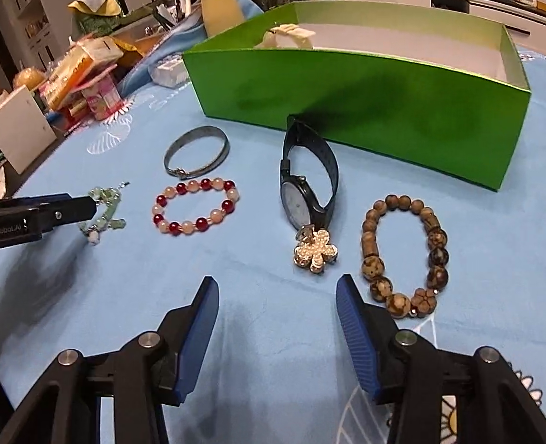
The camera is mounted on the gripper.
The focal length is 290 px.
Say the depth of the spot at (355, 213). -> About 6.6 in from the camera.
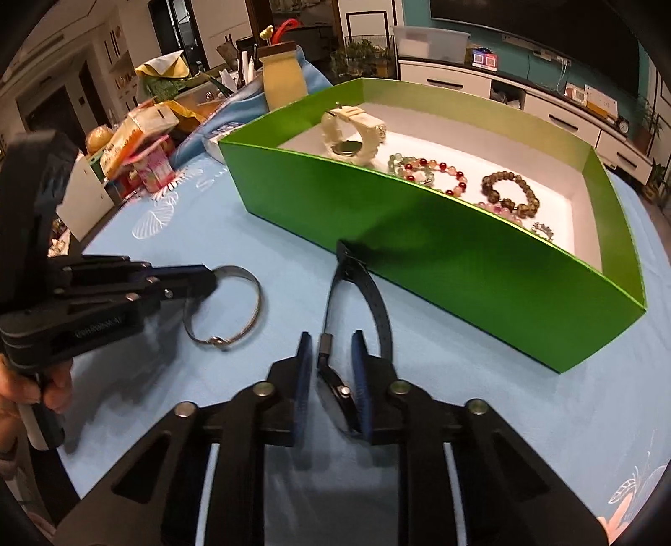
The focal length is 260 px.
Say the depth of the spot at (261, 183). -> About 6.7 in from the camera.
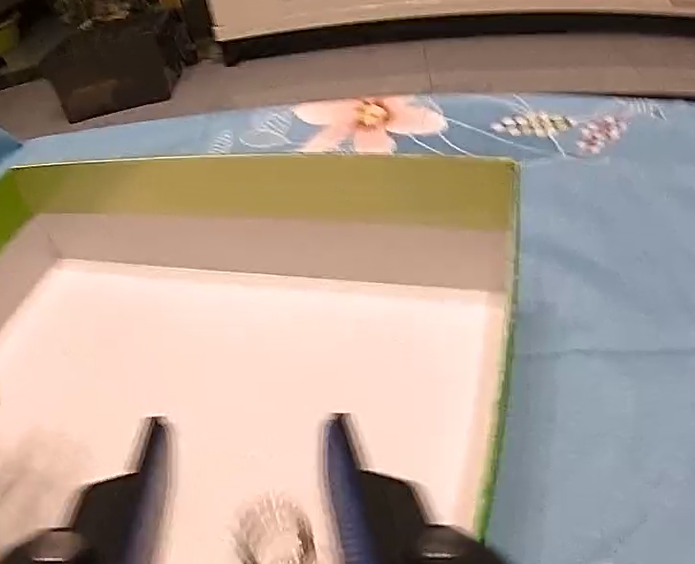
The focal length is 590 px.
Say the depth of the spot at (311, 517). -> About 8.0 in from the camera.
